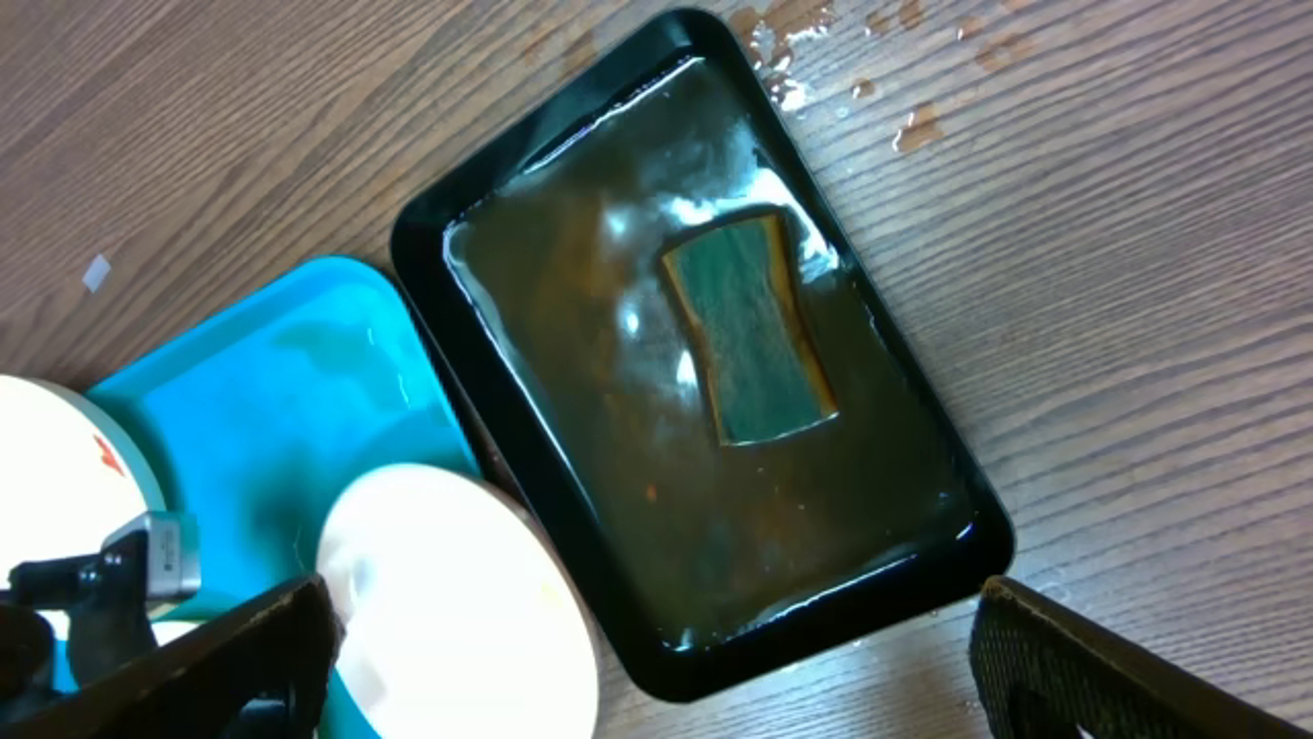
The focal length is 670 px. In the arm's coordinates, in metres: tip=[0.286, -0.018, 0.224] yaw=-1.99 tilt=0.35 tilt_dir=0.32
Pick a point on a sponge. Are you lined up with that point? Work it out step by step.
Sponge: pixel (749, 325)
Spot straight below the gripper: (770, 360)
Offset right in the picture ≈ -0.010 m
Offset up in the picture ≈ 0.017 m
Picture right, in the arm's axes = (cos(yaw), sin(yaw)) = (cos(-1.99), sin(-1.99)) = (-0.407, -0.913)
Picture up, in the arm's axes = (-sin(yaw), cos(yaw)) = (0.913, -0.407)
Move = offset right · picture right + offset up · picture up = -0.010 · (-0.407, -0.913) + 0.017 · (0.913, -0.407) = (0.020, 0.002) m
Goal = tip + move = (0.286, -0.018) + (0.020, 0.002) = (0.306, -0.016) m
Length of the move = √(0.020² + 0.002²) = 0.02010 m
Lined up (within 0.02 m)? 0.02010 ≥ 0.02, so no
